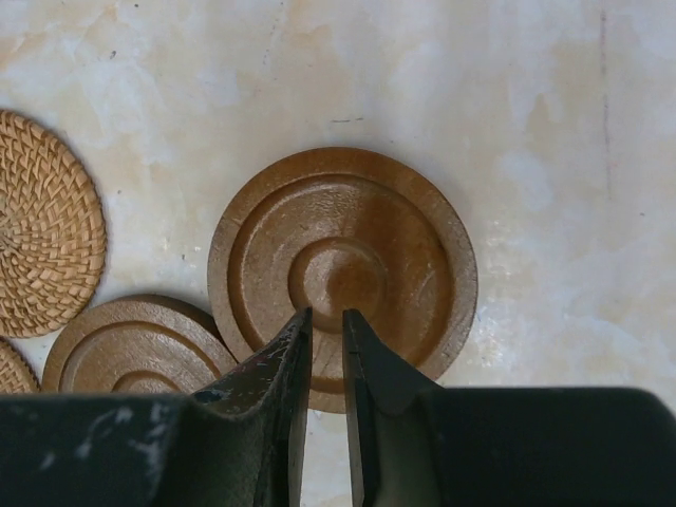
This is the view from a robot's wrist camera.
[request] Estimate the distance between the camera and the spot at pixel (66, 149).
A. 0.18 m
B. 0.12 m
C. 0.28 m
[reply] A
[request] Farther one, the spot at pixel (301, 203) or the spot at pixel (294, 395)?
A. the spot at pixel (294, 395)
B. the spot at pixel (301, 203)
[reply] B
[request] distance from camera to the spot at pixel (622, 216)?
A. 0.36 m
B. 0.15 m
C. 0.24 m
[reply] B
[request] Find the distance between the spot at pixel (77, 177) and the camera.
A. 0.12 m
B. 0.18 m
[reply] B
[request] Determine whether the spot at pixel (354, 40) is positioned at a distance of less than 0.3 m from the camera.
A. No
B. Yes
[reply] B
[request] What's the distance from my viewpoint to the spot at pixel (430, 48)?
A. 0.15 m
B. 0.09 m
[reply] A
